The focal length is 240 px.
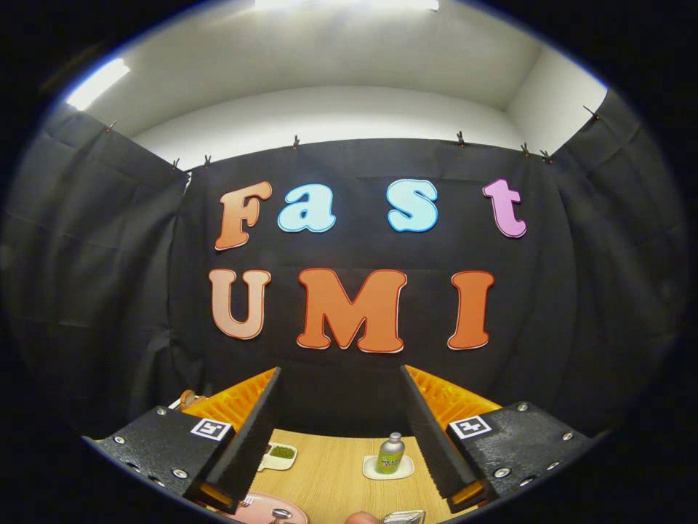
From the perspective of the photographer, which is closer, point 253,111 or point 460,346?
point 460,346

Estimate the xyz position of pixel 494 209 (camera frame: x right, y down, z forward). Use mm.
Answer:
(589, -247, 816)

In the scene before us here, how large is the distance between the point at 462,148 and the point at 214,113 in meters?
2.227

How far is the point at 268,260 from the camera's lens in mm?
867

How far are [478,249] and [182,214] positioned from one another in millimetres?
1332

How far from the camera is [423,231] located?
81.6cm

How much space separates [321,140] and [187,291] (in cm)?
107.7

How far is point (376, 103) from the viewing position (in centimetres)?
147.1

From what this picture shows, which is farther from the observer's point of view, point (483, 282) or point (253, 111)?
point (253, 111)

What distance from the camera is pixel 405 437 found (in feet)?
2.044

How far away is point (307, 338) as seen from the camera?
2.531ft

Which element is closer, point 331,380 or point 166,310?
point 331,380

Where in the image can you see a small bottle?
(390, 453)

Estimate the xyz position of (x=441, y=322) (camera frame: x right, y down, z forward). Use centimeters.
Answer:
(31.0, 22.9, 72.9)

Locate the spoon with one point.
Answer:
(279, 515)

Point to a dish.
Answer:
[279,455]

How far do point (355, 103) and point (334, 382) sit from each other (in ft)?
6.722

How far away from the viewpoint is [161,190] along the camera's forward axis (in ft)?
2.814

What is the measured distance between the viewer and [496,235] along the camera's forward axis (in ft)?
2.580

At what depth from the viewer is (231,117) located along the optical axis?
1536 millimetres
